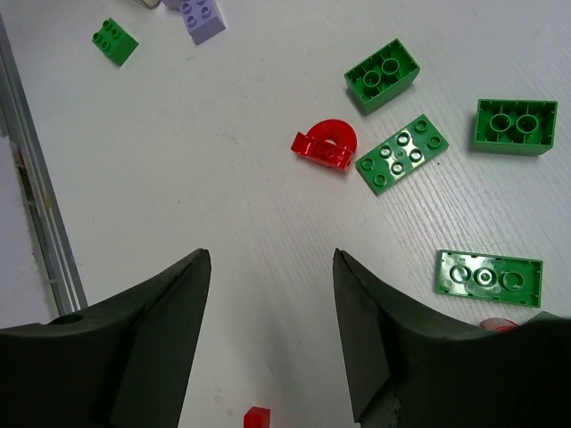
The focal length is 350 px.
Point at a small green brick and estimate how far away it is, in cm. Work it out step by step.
Pixel: (113, 42)
Endpoints: (103, 53), (123, 31)
Span in pixels = sqrt((123 - 103)^2 + (53 - 31)^2) = 30 px
True span: about 3.0 cm
Distance = focal length * true span / span in pixels = 350 * 3.0 / 30 = 35.0 cm
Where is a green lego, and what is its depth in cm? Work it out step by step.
Pixel: (510, 127)
Endpoints: (513, 153), (517, 100)
Span in pixels = sqrt((517 - 513)^2 + (153 - 100)^2) = 53 px
True span: about 3.5 cm
Distance = focal length * true span / span in pixels = 350 * 3.5 / 53 = 23.1 cm
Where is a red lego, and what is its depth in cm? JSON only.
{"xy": [312, 146], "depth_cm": 28.1}
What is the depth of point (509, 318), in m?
0.242
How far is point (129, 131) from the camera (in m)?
0.356
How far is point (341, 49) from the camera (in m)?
0.299
